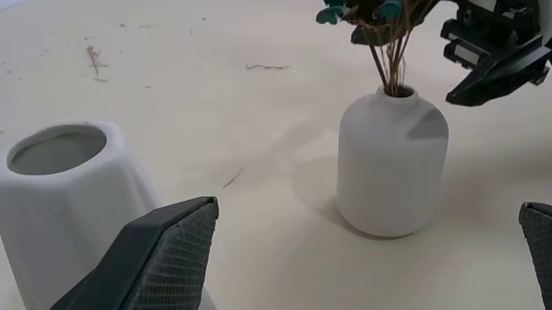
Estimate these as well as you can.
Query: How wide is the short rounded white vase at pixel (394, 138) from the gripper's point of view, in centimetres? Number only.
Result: 6.7
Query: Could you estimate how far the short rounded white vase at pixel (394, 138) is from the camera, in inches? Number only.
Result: 10.5
